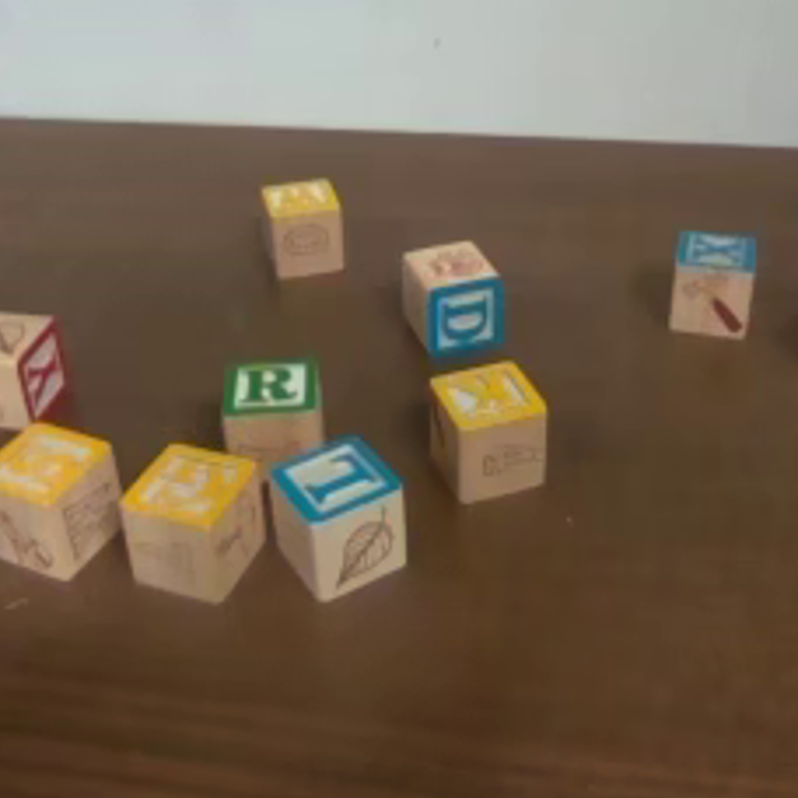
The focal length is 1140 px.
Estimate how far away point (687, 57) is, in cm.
62.1
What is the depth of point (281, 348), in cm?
45.6
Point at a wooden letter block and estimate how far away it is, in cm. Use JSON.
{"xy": [190, 498], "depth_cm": 32.8}
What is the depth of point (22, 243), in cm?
53.4
